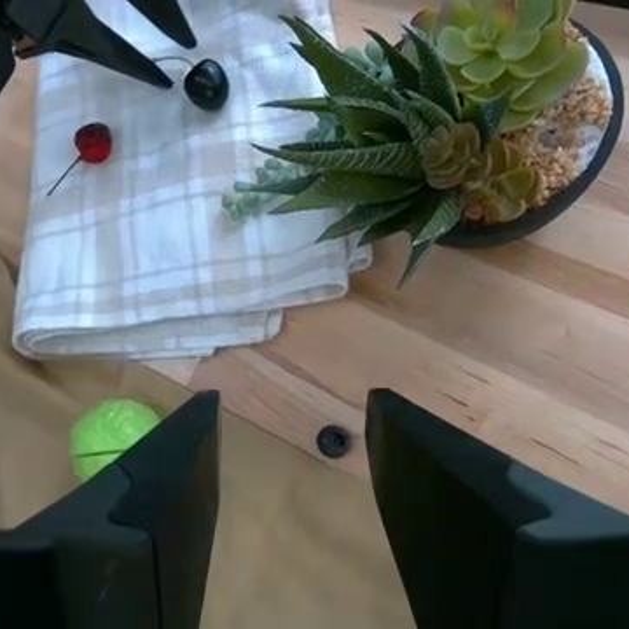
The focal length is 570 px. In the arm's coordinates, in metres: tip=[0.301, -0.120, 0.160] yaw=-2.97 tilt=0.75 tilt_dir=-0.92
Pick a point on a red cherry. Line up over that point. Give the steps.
Red cherry: at (93, 140)
Spot straight below the gripper: (416, 456)
Offset right in the image ≈ -0.165 m
Offset up in the image ≈ 0.184 m
Image right, in the arm's axes = (cos(yaw), sin(yaw)) = (cos(-2.97), sin(-2.97)) = (-0.985, -0.171)
Image up, in the arm's axes = (-sin(yaw), cos(yaw)) = (0.171, -0.985)
Move = offset right × image right + offset up × image up = -0.165 × (-0.985, -0.171) + 0.184 × (0.171, -0.985) = (0.194, -0.153) m
Goal = tip + move = (0.301, -0.120) + (0.194, -0.153) = (0.495, -0.273) m
Distance to move = √(0.194² + (-0.153)²) = 0.247 m
Lined up to begin with (within 0.02 m)? 0.247 ≥ 0.02, so no
